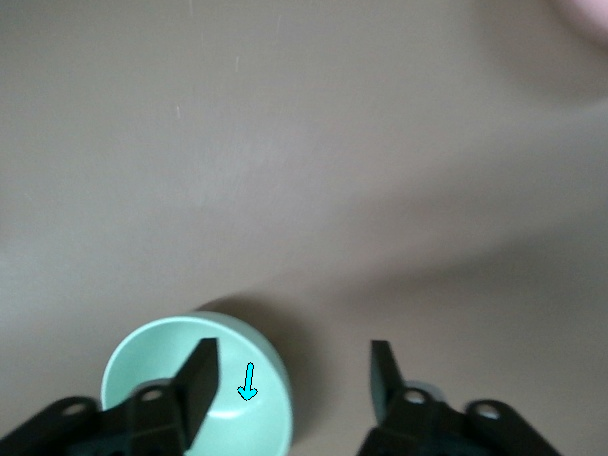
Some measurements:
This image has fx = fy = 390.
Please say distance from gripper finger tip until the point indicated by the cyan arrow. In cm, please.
16.5 centimetres
